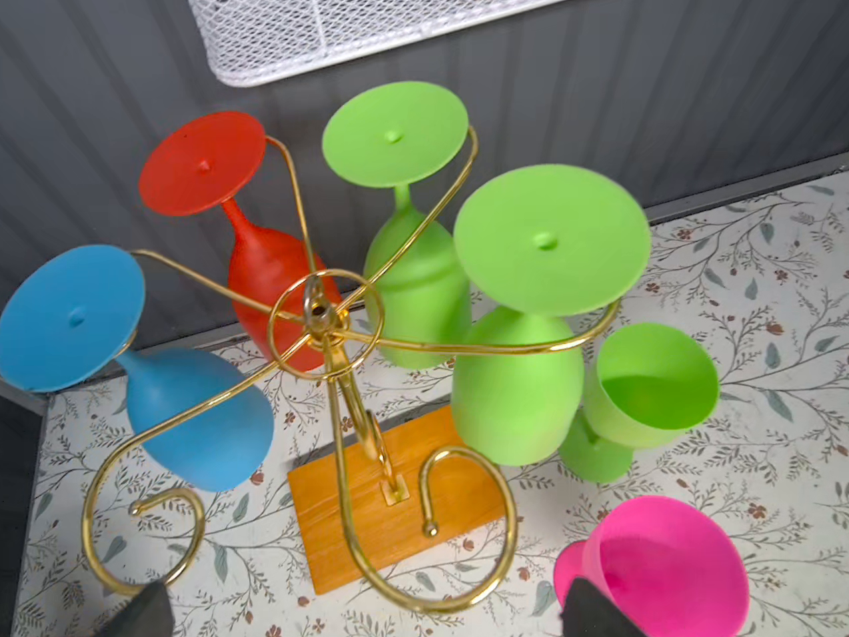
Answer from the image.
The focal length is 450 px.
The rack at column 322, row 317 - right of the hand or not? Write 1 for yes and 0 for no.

0

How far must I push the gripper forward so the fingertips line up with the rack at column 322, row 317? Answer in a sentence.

The remaining forward travel before the fingers are even with the rack at column 322, row 317 is 12.9 centimetres.

